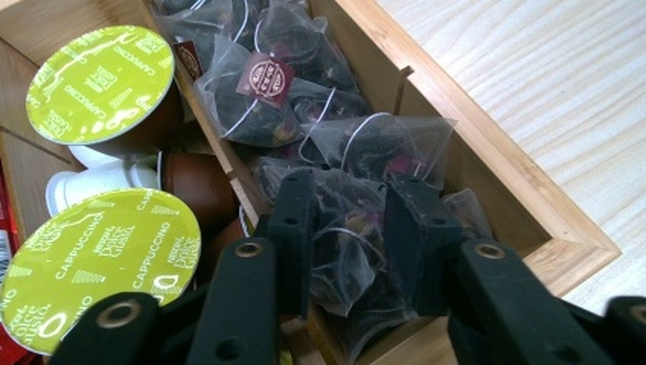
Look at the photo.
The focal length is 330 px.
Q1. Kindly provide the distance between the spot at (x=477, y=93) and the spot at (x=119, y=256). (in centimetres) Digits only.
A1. 19.0

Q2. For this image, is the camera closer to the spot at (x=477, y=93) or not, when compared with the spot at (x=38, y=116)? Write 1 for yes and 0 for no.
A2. 0

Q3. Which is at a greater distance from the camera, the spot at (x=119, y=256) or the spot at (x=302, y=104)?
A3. spot at (x=302, y=104)

